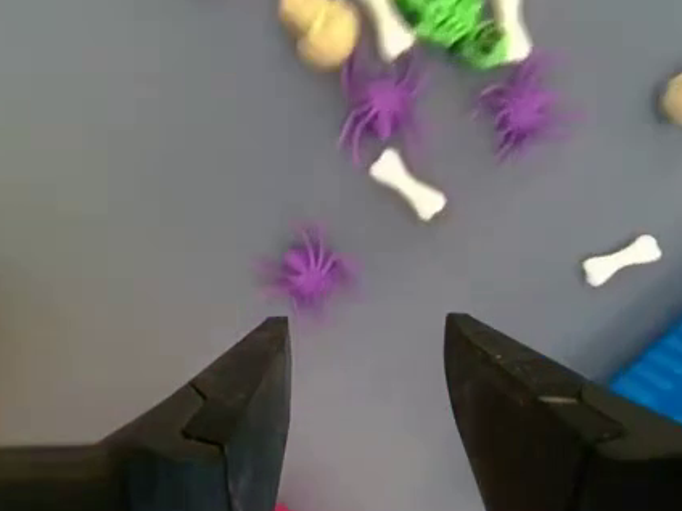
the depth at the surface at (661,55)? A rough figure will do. 165 mm
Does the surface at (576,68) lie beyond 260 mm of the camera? no
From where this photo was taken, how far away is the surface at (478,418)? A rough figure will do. 89 mm
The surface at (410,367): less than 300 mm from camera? yes
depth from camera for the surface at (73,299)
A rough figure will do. 148 mm
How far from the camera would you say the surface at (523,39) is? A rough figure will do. 150 mm
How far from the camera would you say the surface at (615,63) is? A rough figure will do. 163 mm
